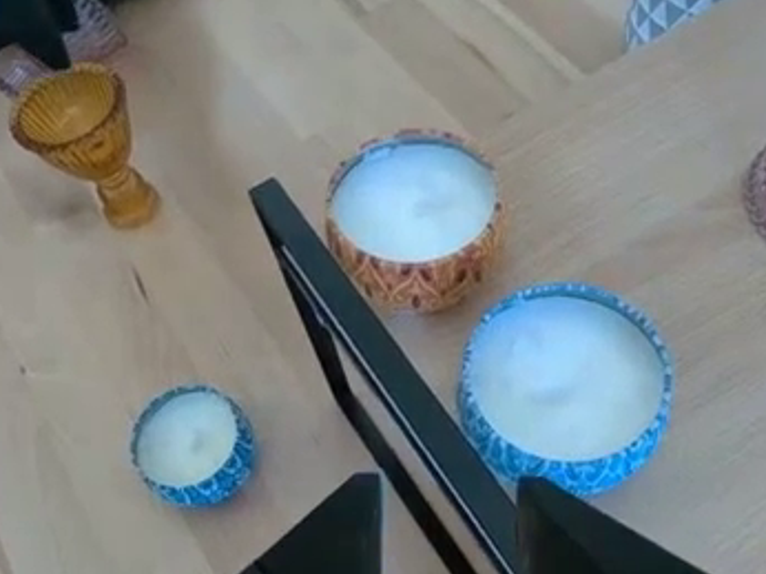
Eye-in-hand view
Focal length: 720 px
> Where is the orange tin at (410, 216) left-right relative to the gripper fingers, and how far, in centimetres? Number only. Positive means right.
-0.3
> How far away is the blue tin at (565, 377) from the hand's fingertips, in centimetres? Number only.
11.4
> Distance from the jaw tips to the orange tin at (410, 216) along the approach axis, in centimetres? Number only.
15.3
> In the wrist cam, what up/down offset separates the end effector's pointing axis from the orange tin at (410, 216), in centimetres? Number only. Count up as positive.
2.3
